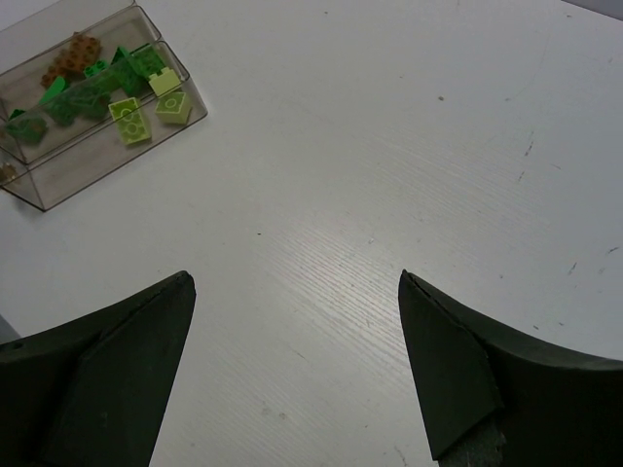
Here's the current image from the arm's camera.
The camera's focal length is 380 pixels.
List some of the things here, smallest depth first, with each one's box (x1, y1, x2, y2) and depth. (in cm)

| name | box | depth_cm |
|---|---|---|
| brown toy brick | [0, 162, 18, 183] | 41.7 |
| lime green toy brick | [109, 97, 151, 145] | 42.8 |
| lime green toy brick | [155, 91, 192, 125] | 43.1 |
| lime green toy brick | [149, 67, 181, 96] | 44.0 |
| lime green toy brick | [39, 76, 77, 126] | 44.4 |
| lime green toy brick | [84, 60, 121, 92] | 44.7 |
| green toy brick | [43, 94, 78, 126] | 45.2 |
| lime green toy brick | [5, 109, 48, 144] | 45.4 |
| green toy brick | [111, 47, 146, 97] | 45.4 |
| lime green toy brick | [131, 44, 166, 79] | 45.5 |
| lime green toy brick | [70, 84, 111, 120] | 46.1 |
| green toy brick | [39, 76, 69, 104] | 46.6 |
| clear plastic box | [0, 0, 207, 211] | 46.6 |
| green toy brick | [84, 60, 108, 79] | 48.5 |
| brown toy brick | [41, 59, 67, 89] | 50.5 |
| brown toy brick | [70, 33, 101, 66] | 51.1 |

